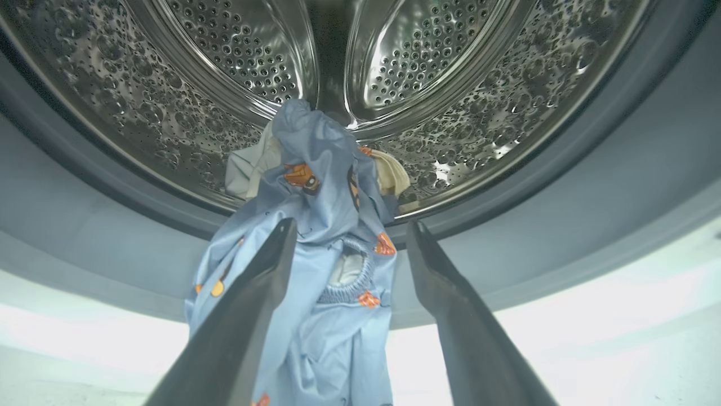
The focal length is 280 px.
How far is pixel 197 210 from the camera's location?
0.768 feet

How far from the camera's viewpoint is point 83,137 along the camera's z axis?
0.18 meters

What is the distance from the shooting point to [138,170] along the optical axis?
21.4 cm

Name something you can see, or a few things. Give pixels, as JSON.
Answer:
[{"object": "open drum", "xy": [428, 67]}]
